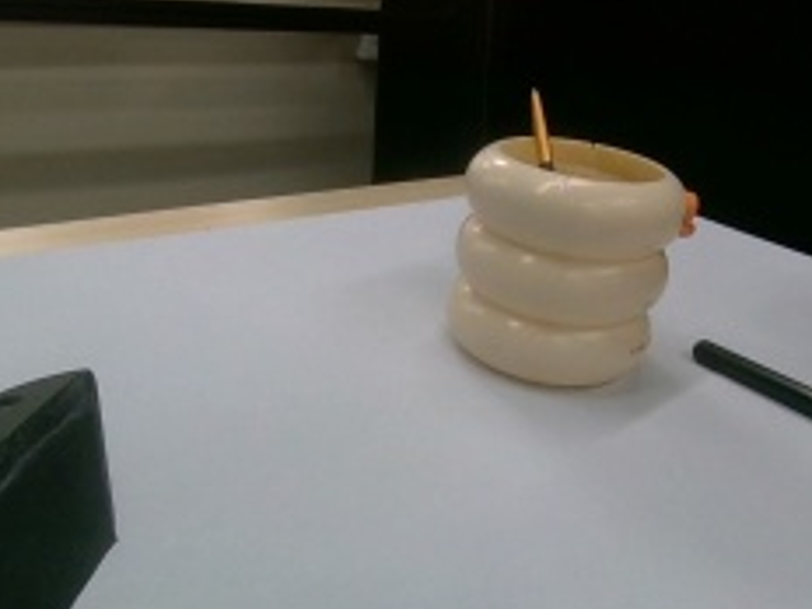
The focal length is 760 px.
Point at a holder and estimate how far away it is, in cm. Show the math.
Position in the image: (561, 257)
Endpoints: (467, 218), (663, 293)
Size in pixels = sqrt((663 - 467)^2 + (293 - 218)^2) = 210 px
Physical size: about 9.7 cm
Distance = focal length * physical size / size in pixels = 760 * 9.7 / 210 = 35.1 cm
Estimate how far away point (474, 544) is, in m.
0.261
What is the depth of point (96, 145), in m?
1.532
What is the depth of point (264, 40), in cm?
167.3
